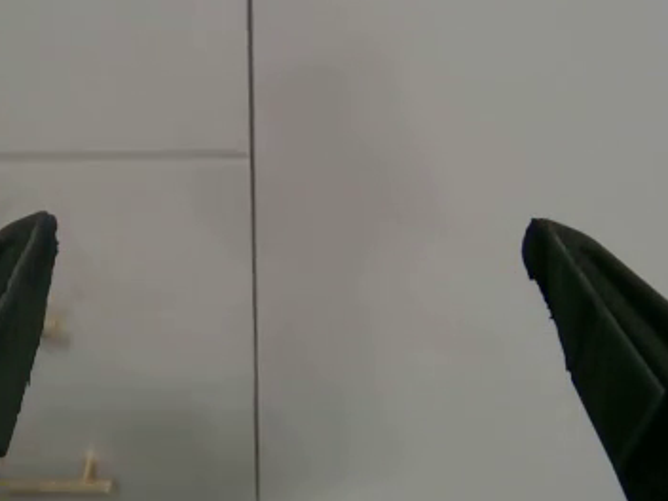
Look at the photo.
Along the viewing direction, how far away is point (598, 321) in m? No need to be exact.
About 0.10 meters from the camera.
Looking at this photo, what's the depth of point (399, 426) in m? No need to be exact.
The camera is 0.61 meters from point (399, 426).
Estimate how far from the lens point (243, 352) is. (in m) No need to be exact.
Roughly 0.50 meters.
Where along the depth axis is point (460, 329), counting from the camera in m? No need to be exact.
It's about 0.51 meters away.
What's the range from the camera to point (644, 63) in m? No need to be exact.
The camera is 0.36 meters from point (644, 63).
